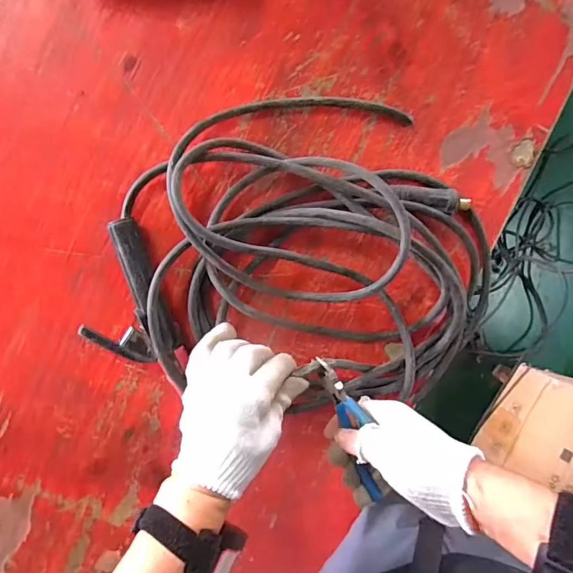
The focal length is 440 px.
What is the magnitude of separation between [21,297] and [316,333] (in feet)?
1.112

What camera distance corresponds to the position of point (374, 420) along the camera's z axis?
1.407 feet

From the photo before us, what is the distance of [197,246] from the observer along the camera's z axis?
455 millimetres

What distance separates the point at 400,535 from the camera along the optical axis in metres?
0.515

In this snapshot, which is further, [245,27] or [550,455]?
[550,455]

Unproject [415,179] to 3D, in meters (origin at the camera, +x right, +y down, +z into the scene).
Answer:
(0.149, -0.124, 0.506)

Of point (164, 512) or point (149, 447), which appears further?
point (149, 447)

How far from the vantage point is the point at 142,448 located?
0.514 metres

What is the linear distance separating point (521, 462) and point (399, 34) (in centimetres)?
105.6

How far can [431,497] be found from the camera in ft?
1.196

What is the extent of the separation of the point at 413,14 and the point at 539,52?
0.525 feet

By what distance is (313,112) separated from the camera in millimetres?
496

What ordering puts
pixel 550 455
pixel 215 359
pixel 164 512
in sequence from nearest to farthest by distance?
pixel 164 512 → pixel 215 359 → pixel 550 455

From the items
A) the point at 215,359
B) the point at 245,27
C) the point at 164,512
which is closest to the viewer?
the point at 164,512

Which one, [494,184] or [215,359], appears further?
[494,184]

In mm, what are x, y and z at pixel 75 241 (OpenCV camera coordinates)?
(-237, -51, 486)

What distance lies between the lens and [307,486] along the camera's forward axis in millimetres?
543

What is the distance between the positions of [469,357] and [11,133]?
4.327 ft

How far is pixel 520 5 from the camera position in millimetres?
508

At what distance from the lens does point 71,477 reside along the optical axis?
20.18 inches

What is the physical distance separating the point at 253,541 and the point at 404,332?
1.045 feet

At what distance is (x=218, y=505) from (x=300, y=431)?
6.72 inches

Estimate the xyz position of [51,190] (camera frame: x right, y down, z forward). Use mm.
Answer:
(-260, -106, 477)
